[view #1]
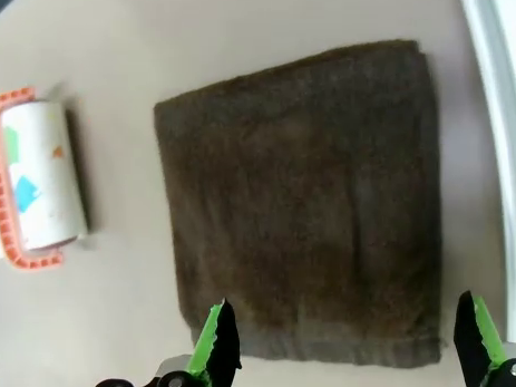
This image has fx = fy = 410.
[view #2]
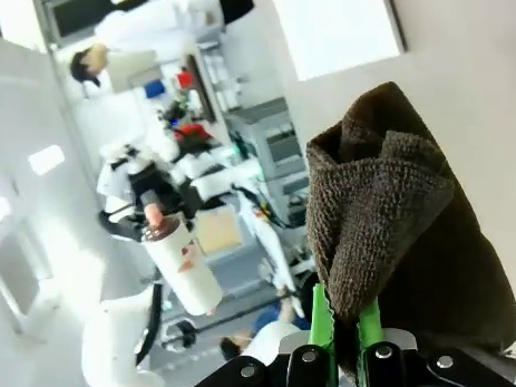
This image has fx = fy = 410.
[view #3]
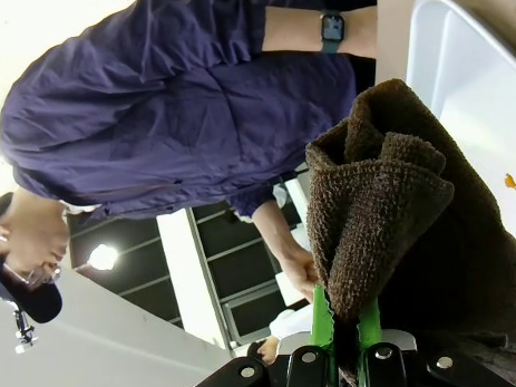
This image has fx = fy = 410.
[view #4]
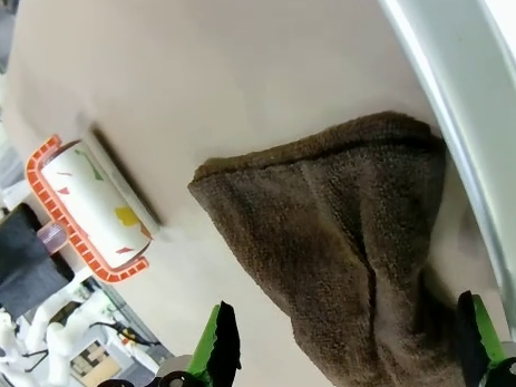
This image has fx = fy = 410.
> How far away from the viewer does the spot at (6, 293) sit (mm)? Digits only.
305
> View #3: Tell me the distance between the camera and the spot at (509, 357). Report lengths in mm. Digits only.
122
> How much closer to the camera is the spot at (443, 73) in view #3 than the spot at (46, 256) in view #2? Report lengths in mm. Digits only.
2903
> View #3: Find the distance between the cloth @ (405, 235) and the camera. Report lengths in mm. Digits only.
113
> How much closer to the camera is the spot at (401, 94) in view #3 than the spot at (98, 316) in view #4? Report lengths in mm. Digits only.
1820
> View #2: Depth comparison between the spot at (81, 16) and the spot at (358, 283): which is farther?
spot at (81, 16)
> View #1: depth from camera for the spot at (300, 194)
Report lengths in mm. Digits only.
207
